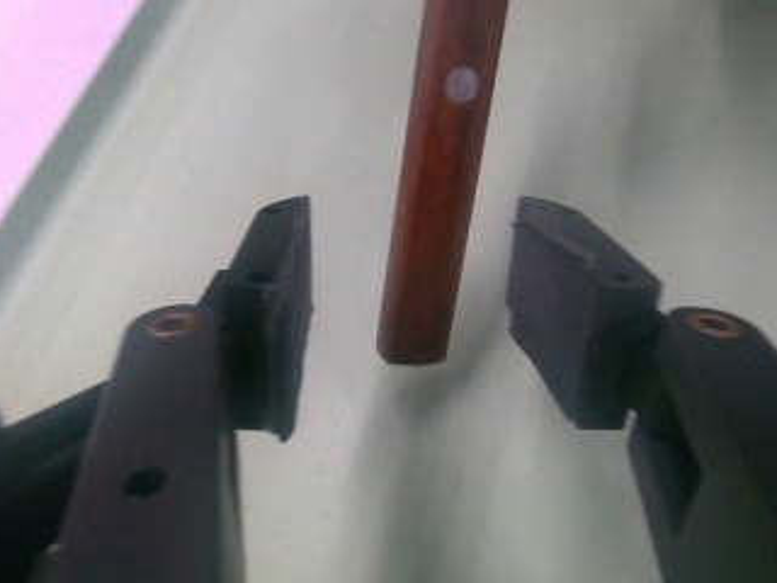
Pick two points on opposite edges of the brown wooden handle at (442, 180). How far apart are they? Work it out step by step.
Real span: about 1.3 cm
Edges: (402, 174), (474, 186)
Span in pixels = sqrt((474 - 402)^2 + (186 - 174)^2) = 73 px
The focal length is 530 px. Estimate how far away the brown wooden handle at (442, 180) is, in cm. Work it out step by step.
Depth = focal length * real span / span in pixels = 530 * 1.3 / 73 = 9.4 cm
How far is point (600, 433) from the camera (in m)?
0.124
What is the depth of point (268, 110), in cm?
18.2
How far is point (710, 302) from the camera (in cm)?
13.1
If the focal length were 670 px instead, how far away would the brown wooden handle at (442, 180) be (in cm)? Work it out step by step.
Depth = focal length * real span / span in pixels = 670 * 1.3 / 73 = 11.9 cm
